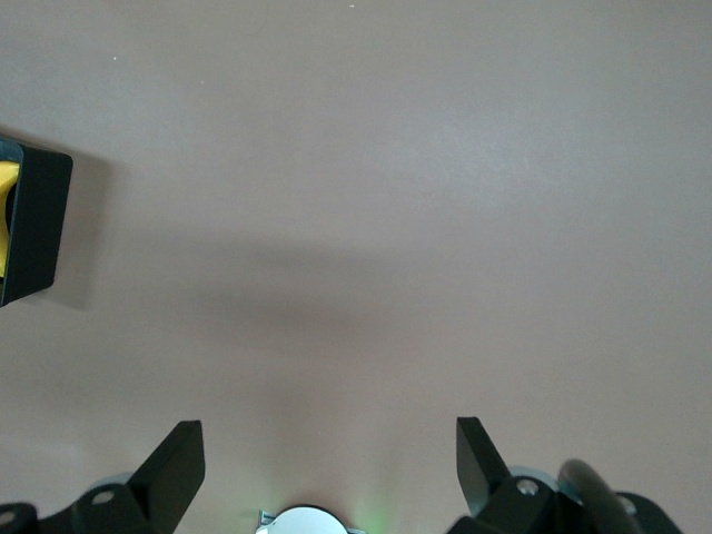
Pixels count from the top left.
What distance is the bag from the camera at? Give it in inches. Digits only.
Not in view
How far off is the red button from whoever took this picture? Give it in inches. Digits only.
No red button visible
